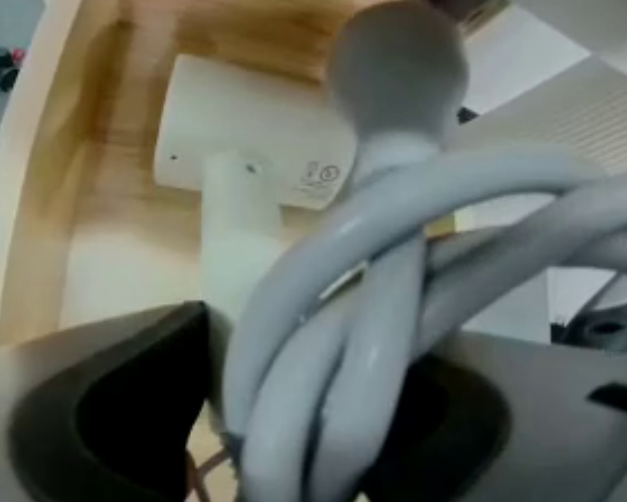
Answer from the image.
Q1. Depth of pixel (359, 3) from the viewer, in cm?
A1. 17.9 centimetres

Q2. How far back from the lens is pixel (126, 193), in cm?
A2. 18.6 centimetres

Q3. Say the depth of the open wooden drawer at (16, 200). Answer in cm.
A3. 8.7 centimetres

